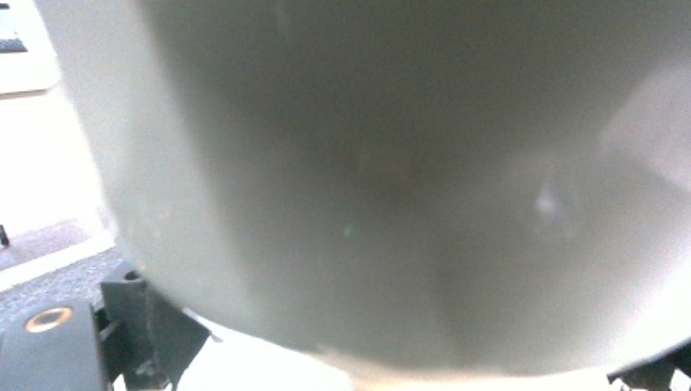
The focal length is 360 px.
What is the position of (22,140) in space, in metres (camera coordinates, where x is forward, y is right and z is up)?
(1.196, -1.103, 0.187)

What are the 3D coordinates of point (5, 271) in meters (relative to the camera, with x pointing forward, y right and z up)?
(1.362, -1.317, -0.292)

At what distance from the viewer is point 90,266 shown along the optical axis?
4.602 ft

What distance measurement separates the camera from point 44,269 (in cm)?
138.1

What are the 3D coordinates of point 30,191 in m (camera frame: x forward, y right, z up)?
(1.298, -1.167, 0.016)

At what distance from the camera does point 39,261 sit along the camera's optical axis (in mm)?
1413

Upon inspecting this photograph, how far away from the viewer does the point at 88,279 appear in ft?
4.397

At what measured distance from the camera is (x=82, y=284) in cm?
131.7

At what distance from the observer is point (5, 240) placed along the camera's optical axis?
4.850 feet

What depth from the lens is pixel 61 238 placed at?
152.6 centimetres

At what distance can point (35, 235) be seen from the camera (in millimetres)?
1528

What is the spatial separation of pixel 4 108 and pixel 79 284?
648mm

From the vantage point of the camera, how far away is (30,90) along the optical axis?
1.132m
